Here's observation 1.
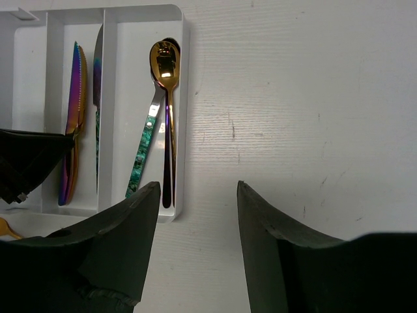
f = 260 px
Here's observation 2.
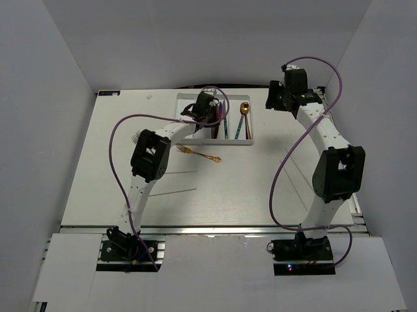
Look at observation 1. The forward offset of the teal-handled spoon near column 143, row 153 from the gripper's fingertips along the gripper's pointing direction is 13.4 cm.
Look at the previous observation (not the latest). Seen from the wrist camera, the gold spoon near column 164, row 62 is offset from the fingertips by 4.9 cm left.
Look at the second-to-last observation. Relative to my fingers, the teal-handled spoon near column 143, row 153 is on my left.
